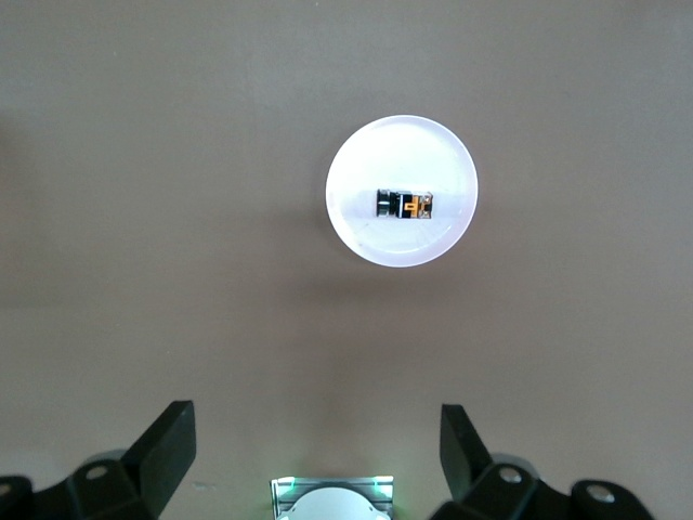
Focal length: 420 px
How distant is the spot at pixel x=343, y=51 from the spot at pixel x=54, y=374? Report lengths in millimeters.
606 millimeters

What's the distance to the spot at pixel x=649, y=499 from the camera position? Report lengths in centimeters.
67.5 centimeters

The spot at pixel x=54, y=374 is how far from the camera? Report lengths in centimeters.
61.2 centimeters

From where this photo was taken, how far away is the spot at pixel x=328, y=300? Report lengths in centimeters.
57.3 centimeters

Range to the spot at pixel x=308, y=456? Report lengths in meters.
0.652 meters

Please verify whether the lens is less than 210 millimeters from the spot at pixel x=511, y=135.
No

